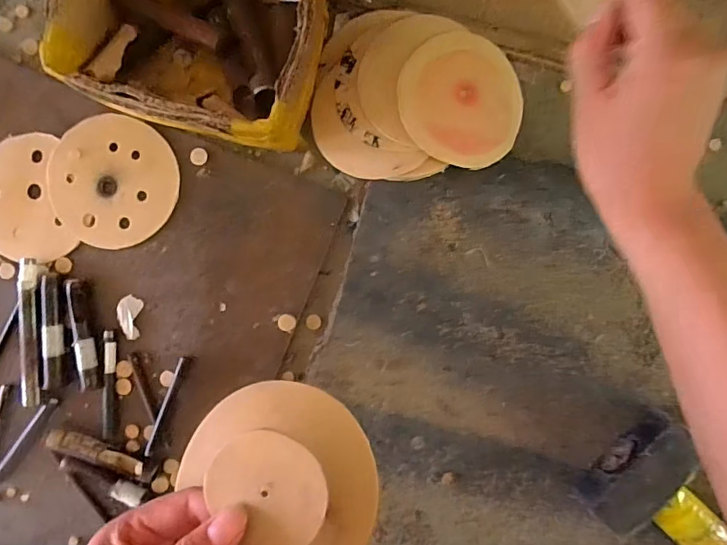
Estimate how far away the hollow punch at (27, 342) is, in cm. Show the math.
Edge pixels: (28, 258), (27, 408)
Physical span ≈ 12.3 cm
Span in pixels = √((28 − 27)² + (408 − 258)²) = 150 px
Focal length ≈ 490 px
Distance = focal length × physical span / span in pixels = 490 × 12.3 / 150 = 40.2 cm
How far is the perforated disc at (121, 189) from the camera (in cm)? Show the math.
Edge pixels: (113, 113), (113, 250)
Physical span ≈ 11.2 cm
Span in pixels = 250 − 113 = 137 px
Distance = focal length × physical span / span in pixels = 490 × 11.2 / 137 = 40.1 cm
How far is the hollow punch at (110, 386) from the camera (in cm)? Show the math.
Edge pixels: (110, 330), (110, 442)
Physical span ≈ 9.2 cm
Span in pixels = 442 − 330 = 112 px
Distance = focal length × physical span / span in pixels = 490 × 9.2 / 112 = 40.2 cm
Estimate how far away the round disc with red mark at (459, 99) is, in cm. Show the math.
Edge pixels: (461, 30), (461, 167)
Physical span ≈ 10.8 cm
Span in pixels = 167 − 30 = 137 px
Distance = focal length × physical span / span in pixels = 490 × 10.8 / 137 = 38.6 cm
